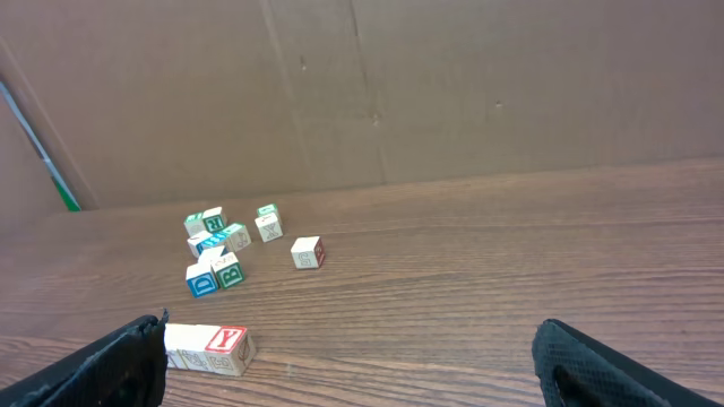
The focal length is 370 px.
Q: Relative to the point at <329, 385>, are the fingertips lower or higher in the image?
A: Higher.
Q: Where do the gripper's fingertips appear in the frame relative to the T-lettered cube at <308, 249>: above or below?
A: Below.
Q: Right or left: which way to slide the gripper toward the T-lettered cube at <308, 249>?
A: Left.
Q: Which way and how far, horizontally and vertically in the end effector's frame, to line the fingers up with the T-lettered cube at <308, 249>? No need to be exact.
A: 6 centimeters left; 17 centimeters down.
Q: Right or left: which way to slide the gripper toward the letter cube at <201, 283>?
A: Left.
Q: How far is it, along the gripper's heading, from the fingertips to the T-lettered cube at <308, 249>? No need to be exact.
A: 32 centimeters.
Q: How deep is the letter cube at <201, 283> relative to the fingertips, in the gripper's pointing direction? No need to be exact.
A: 30 centimeters.
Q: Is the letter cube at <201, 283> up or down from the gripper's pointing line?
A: Down.
